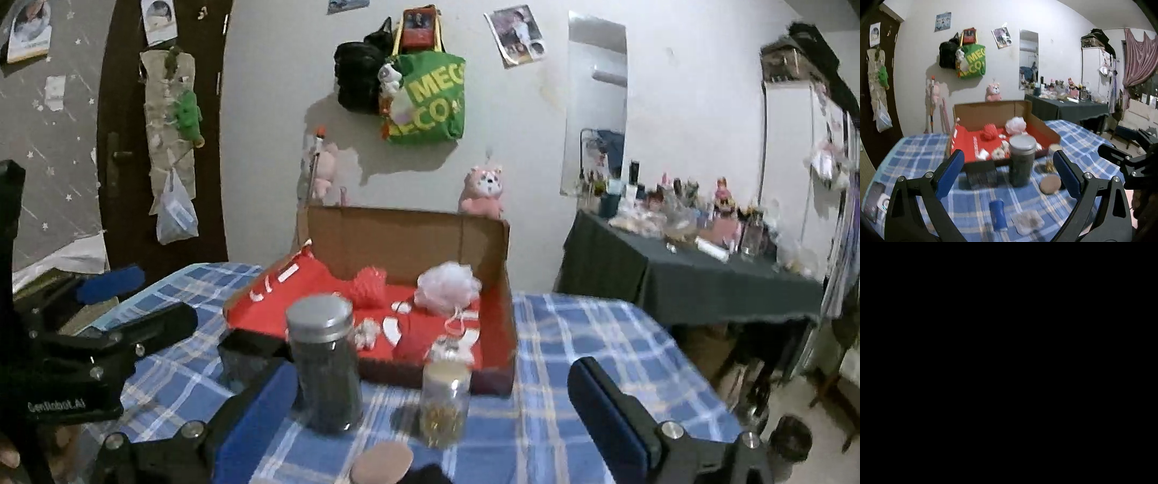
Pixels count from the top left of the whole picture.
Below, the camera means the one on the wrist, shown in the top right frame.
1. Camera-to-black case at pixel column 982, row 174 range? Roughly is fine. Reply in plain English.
Somewhere near 221 millimetres.
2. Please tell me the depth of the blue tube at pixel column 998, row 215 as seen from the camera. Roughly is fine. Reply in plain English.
Roughly 165 millimetres.
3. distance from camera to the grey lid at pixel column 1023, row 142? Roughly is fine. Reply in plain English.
Estimated at 227 millimetres.
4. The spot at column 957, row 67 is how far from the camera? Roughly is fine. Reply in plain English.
I'd estimate 1028 millimetres.
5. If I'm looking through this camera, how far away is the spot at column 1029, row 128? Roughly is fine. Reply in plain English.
The depth is 544 millimetres.
